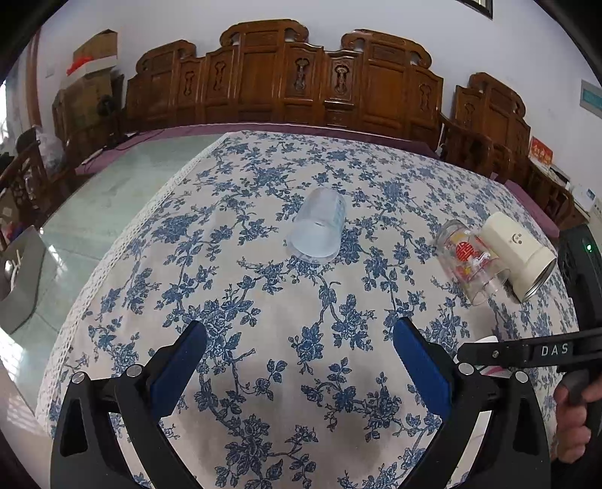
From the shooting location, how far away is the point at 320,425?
143mm

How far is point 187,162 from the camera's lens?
1.495 feet

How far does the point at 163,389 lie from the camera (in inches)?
2.51

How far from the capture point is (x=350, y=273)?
25.4cm

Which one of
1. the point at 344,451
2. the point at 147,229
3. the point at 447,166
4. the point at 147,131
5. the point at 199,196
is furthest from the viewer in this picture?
the point at 147,131

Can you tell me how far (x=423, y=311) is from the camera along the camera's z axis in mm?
222

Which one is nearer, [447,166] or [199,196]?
[199,196]

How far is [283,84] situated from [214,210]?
1.119 meters

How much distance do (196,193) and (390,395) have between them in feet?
1.283

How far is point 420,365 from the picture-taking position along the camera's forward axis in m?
0.080

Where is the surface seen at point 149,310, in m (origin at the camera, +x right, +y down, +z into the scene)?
(-0.158, 0.058, 0.200)

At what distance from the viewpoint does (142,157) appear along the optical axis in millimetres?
518

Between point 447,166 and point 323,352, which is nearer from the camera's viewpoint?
point 323,352

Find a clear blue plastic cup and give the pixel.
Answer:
(318, 230)

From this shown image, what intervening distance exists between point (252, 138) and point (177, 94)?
109.2cm

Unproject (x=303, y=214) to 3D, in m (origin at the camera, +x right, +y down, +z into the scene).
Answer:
(0.003, -0.045, 0.245)

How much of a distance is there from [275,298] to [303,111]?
3.933 feet

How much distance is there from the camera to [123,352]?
0.533 ft
